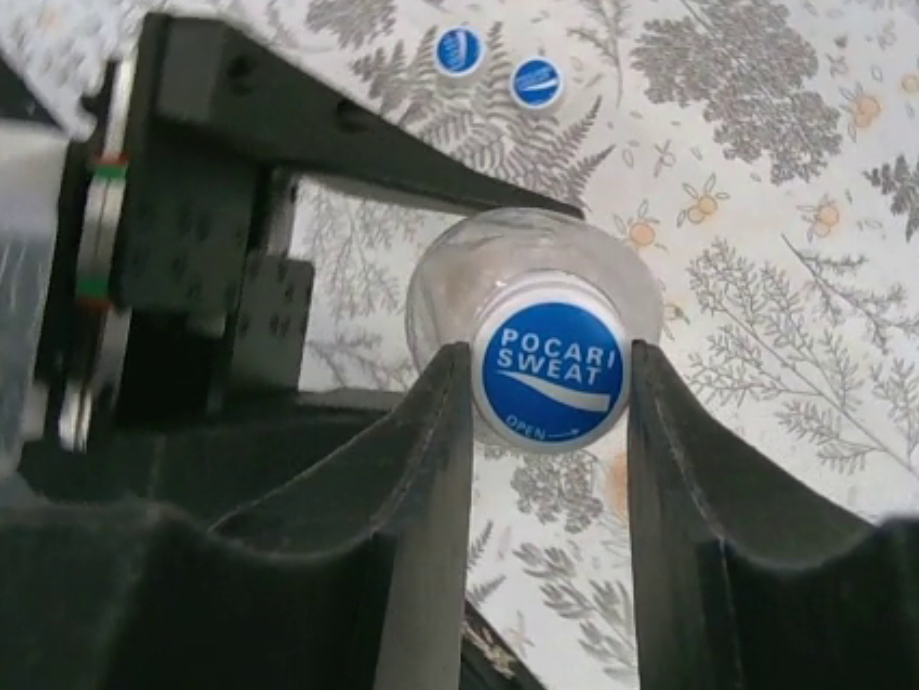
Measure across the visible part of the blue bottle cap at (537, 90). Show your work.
True size ≈ 2.9 cm
Endpoints: (537, 57), (537, 111)
Size in the image = 111 − 57 = 54 px
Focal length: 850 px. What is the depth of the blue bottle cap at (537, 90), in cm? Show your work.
Depth = focal length × true size / size in the image = 850 × 2.9 / 54 = 45.6 cm
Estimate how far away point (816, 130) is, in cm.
43.5
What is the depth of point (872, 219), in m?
0.43
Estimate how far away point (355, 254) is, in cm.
46.7
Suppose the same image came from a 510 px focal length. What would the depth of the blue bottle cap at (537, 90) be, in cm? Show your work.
Depth = focal length × true size / size in the image = 510 × 2.9 / 54 = 27.4 cm
